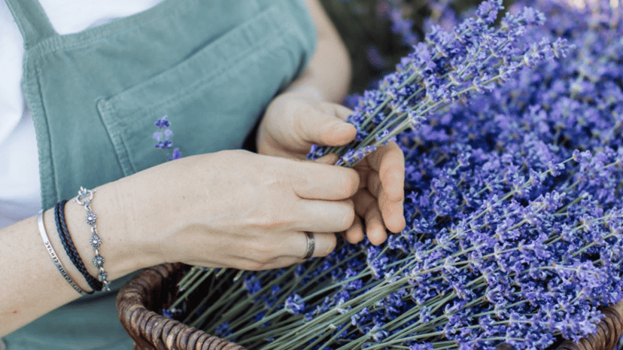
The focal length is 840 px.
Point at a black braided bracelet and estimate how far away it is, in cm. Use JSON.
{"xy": [71, 248], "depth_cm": 52.0}
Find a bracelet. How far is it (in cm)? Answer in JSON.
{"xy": [95, 234], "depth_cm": 51.8}
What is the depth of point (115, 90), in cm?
60.2
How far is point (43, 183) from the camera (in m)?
0.57
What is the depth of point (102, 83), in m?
0.59
